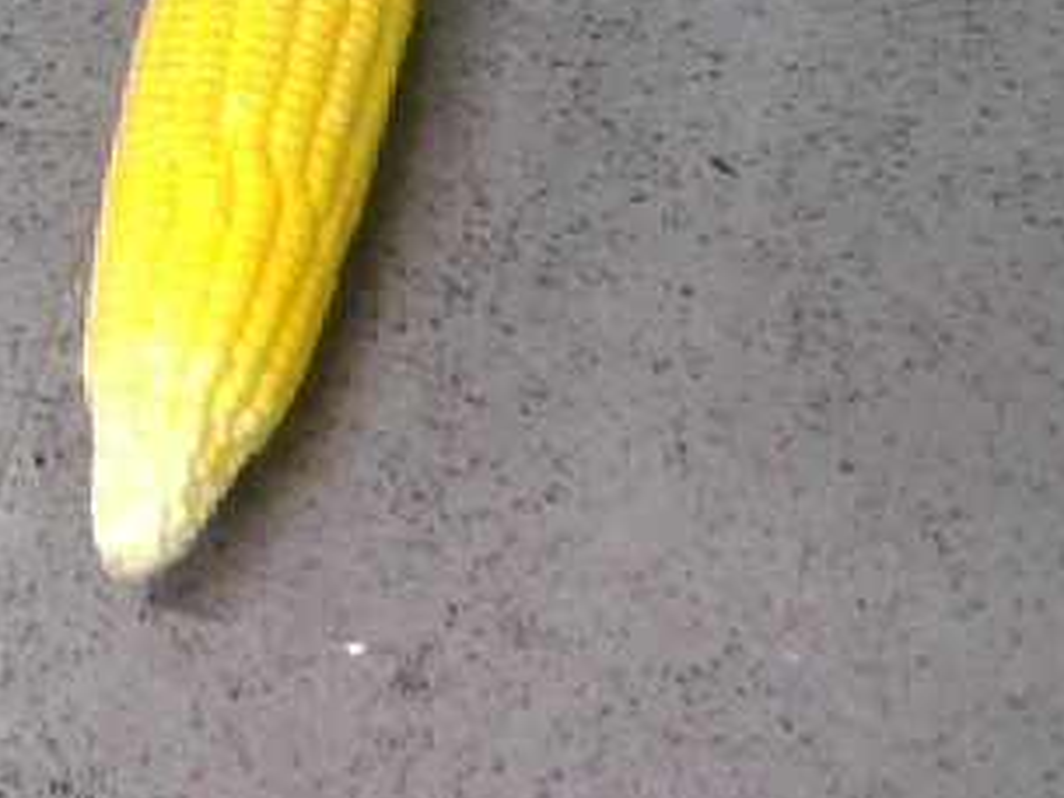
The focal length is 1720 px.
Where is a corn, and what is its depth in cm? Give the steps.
Pixel: (278, 8)
Opposite edges: (112, 153), (356, 216)
Span in the image = √((356 − 112)² + (216 − 153)²) = 252 px
Physical span ≈ 4.6 cm
Distance from the camera = focal length × physical span / span in the image = 1720 × 4.6 / 252 = 31.4 cm
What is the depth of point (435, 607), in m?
0.31
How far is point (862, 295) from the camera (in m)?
0.34
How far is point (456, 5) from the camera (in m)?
0.38
